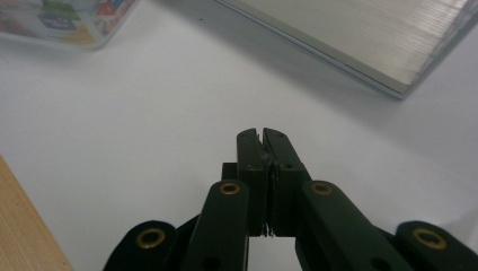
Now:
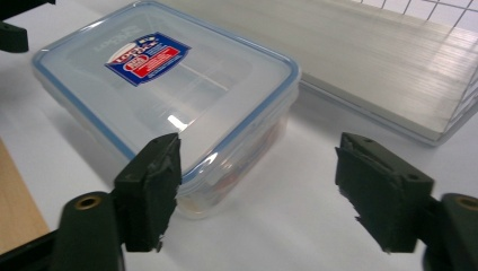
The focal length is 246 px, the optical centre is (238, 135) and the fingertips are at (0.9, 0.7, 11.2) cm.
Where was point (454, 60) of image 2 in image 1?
[433, 15]
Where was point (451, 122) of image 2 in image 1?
[419, 75]
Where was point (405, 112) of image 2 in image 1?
[378, 65]
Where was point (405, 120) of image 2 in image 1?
[376, 72]
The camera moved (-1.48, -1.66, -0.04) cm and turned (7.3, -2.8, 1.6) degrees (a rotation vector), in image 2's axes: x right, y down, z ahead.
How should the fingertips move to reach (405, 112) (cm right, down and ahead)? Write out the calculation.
Same point in image 1: (378, 65)
Lens distortion: small
Corrected for the turn = (378, 65) rotated by (-7.3, 2.8, -1.6) degrees = (388, 92)
Parallax in y = 92 - 112 = -20 px
Pixels from centre = 92 - 135 = -43 px
Depth = (focal length * move down - pixels from centre * move ahead) / parallax = (246 * (-1.66) - (-43) * (-0.04)) / (-20) = (-408.36 - 1.72) / (-20) = -410.08 / (-20) = 20.5 cm
Right of the camera = (x - centre x) * depth / focal length = (405 - 238) * 20.5 / 246 = 13.9 cm
Down from the camera = (y - centre y) * depth / focal length = (112 - 135) * 20.5 / 246 = -1.9 cm
From the fingertips = (right, down, depth) - fingertips = (13.9, -1.9, 20.5) - (0.9, 0.7, 11.2) = (13.0, -2.6, 9.3) cm
If I closed now, would that point be between the fingertips? no
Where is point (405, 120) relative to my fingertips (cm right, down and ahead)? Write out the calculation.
Same point in image 1: (376, 72)
Lens distortion: small
Corrected for the turn = (376, 72) rotated by (-7.3, 2.8, -1.6) degrees = (387, 99)
Parallax in y = 99 - 120 = -21 px
Pixels from centre = 99 - 135 = -36 px
Depth = (focal length * move down - pixels from centre * move ahead) / parallax = (246 * (-1.66) - (-36) * (-0.04)) / (-21) = (-408.36 - 1.44) / (-21) = -409.8 / (-21) = 19.5 cm
Right of the camera ~ 13.4 cm
Down from the camera ~ -1.2 cm
From the fingertips = (right, down, depth) - fingertips = (13.4, -1.2, 19.5) - (0.9, 0.7, 11.2) = (12.5, -1.9, 8.3) cm
If I closed now, would that point be between the fingertips? no
